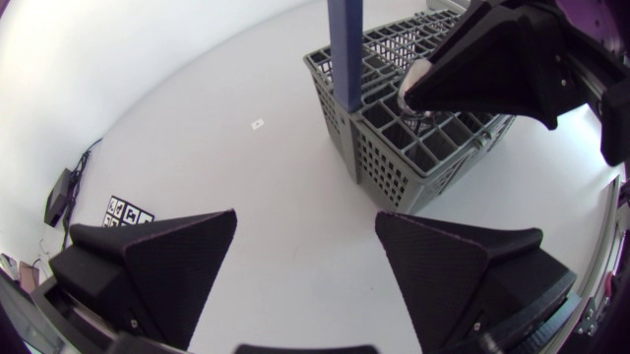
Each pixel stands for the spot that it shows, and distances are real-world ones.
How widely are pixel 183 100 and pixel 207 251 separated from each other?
444 mm

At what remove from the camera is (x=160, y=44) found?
1.455 feet

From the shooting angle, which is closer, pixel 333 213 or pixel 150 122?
pixel 333 213

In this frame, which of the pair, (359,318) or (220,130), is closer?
(359,318)

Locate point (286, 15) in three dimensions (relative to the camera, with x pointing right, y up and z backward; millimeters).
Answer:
(-52, 404, -524)

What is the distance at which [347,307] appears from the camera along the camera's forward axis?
175 mm

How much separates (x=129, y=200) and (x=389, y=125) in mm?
434

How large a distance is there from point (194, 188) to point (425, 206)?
0.295 m

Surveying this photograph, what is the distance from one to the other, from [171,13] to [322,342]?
697 mm

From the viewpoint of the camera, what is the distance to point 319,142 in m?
0.278

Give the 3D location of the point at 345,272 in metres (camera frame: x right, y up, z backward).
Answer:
(0.038, -0.109, -0.194)

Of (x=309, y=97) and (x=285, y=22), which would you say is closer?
(x=309, y=97)

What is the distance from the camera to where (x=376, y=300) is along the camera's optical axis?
172 mm

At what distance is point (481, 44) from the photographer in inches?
2.44

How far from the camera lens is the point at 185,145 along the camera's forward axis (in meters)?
0.342

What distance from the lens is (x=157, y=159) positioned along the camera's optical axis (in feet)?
1.132

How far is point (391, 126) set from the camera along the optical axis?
0.131 meters
